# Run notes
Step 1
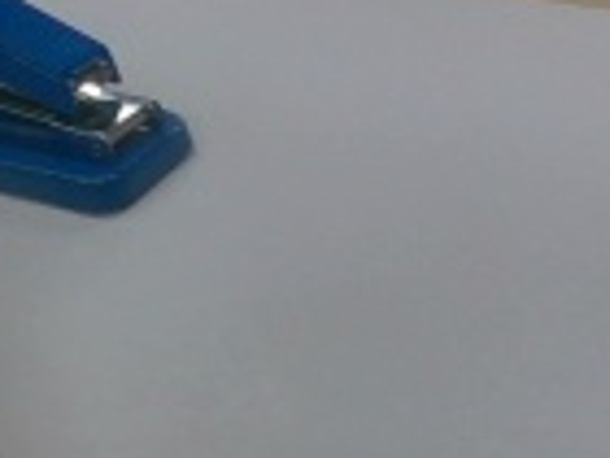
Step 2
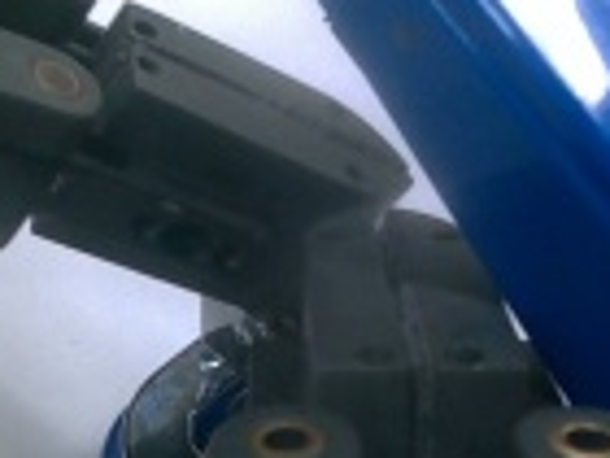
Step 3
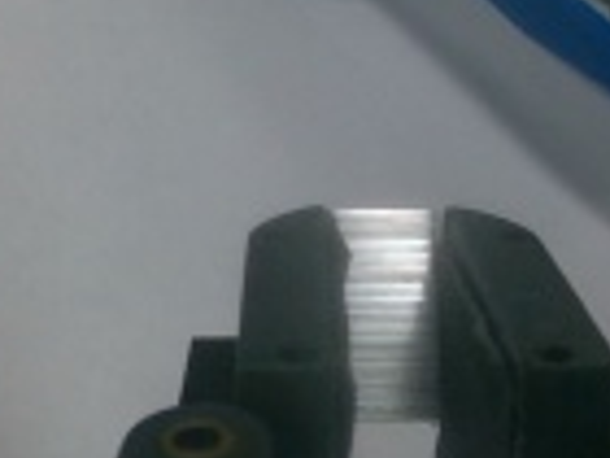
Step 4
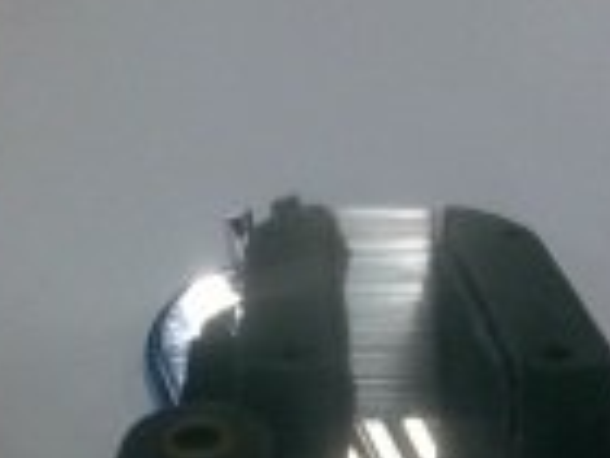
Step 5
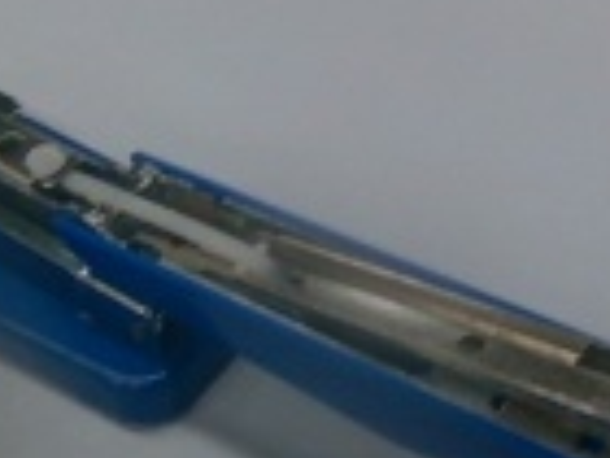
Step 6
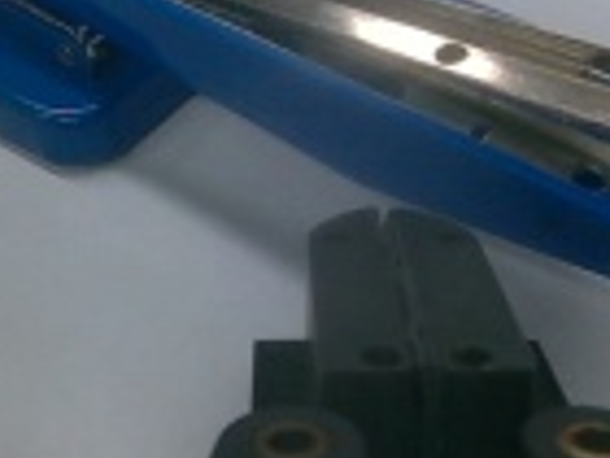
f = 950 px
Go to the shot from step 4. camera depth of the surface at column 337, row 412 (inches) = 3.0
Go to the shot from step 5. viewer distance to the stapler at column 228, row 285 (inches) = 6.4
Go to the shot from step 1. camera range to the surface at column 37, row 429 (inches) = 8.1
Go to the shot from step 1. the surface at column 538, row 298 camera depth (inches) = 9.4
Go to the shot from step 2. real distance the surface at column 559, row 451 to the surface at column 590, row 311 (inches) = 0.6
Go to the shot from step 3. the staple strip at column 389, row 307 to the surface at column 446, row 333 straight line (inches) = 0.3
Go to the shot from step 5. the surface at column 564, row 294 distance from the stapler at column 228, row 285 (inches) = 3.1
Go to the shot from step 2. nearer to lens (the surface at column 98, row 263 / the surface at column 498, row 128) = surface at column 498, row 128
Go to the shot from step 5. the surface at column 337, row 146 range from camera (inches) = 9.5
